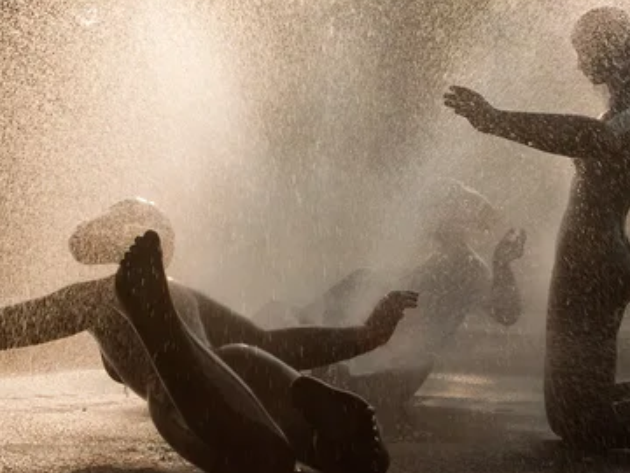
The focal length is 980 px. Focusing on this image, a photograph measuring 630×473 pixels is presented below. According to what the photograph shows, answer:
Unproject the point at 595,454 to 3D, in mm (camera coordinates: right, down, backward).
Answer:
(1209, 937, -4173)

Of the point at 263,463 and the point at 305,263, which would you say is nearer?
the point at 263,463

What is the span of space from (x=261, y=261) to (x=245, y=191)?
5.84ft

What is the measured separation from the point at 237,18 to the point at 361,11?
2080 mm

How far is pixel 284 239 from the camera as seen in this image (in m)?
12.6

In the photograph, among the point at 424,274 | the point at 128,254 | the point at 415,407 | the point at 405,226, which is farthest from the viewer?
the point at 405,226

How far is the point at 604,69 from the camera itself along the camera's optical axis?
4.60m

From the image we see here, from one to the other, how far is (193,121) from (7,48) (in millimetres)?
5670

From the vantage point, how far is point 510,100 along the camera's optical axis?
13289mm

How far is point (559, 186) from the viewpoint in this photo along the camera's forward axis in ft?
42.3

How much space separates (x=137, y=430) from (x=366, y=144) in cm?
1004

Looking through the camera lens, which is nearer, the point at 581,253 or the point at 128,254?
the point at 128,254

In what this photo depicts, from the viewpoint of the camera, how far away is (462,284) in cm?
711

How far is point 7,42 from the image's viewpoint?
1744cm

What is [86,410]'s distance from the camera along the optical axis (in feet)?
17.8

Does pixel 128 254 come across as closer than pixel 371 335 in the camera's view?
Yes

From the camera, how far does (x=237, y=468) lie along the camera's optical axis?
3.32m

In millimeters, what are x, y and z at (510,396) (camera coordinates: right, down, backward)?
(1273, 1045, -6357)

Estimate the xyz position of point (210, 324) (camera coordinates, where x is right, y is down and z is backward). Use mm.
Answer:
(-448, 381, -4238)

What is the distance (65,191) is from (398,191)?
6.66m

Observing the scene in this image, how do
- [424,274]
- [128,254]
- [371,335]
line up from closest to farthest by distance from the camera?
[128,254] → [371,335] → [424,274]

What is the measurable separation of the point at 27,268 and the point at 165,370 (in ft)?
50.3

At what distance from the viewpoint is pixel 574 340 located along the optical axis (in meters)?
4.41
